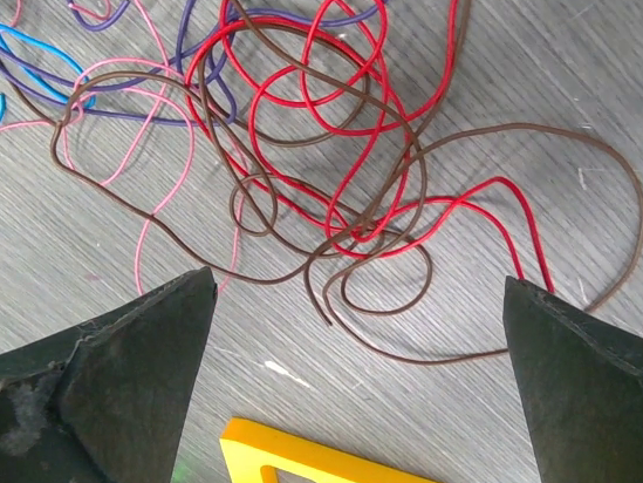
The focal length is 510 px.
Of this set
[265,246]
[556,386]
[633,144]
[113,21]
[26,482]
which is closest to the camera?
[26,482]

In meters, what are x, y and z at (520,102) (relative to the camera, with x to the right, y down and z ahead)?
(0.066, -0.046, 0.162)

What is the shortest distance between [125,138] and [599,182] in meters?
0.185

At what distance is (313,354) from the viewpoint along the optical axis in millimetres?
249

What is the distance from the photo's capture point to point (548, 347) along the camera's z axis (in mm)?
110

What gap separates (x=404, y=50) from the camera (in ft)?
0.541

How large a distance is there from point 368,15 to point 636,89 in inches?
3.45

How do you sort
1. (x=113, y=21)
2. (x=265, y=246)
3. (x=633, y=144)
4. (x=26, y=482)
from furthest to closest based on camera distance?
1. (x=265, y=246)
2. (x=113, y=21)
3. (x=633, y=144)
4. (x=26, y=482)

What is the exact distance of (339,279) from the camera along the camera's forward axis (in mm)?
222

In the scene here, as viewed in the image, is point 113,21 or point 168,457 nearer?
point 168,457

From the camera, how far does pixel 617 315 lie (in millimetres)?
190

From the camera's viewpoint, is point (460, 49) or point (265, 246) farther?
point (265, 246)

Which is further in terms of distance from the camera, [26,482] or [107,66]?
[107,66]

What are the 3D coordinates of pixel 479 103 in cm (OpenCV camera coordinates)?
(5.4, -4.6, 16.6)

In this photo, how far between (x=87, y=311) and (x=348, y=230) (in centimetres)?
16.6

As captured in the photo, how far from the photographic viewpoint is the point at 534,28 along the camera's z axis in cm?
14.9

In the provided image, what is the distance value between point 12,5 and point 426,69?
16.1 centimetres

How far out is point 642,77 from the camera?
14.7 cm

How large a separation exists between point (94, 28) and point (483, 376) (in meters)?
0.209

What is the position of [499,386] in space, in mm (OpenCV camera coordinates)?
(81, 66, 225)

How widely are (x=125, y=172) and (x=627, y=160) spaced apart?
0.198 metres

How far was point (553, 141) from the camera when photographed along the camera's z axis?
6.48 inches

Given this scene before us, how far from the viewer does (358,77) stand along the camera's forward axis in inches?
6.40
